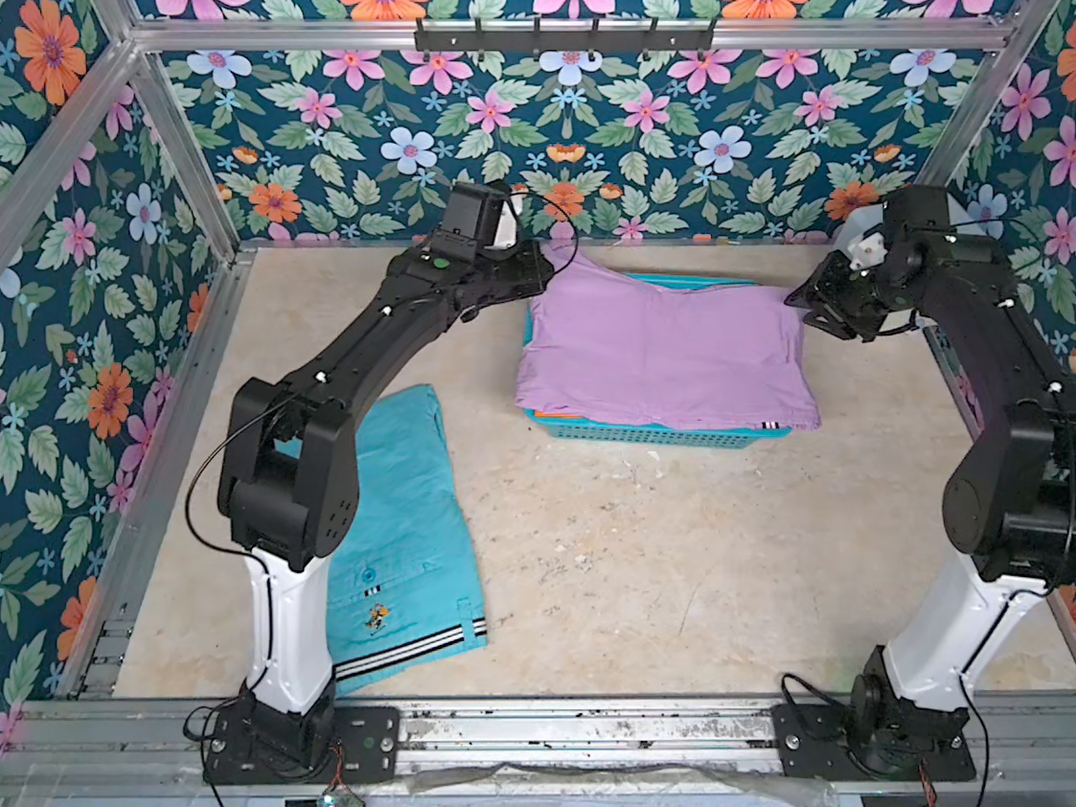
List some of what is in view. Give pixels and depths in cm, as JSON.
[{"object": "black hook rail", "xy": [478, 40], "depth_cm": 94.7}]
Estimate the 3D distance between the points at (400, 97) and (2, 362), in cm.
60.6
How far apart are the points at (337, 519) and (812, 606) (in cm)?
61.2
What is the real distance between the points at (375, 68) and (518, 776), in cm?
90.2
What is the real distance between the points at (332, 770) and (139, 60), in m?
0.909
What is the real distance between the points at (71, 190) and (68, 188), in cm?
0.4
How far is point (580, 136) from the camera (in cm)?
110.0
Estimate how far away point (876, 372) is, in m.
1.077
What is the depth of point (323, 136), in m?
1.102
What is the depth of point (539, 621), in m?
0.837
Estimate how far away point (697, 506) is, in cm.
92.6
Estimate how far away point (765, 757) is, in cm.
74.6
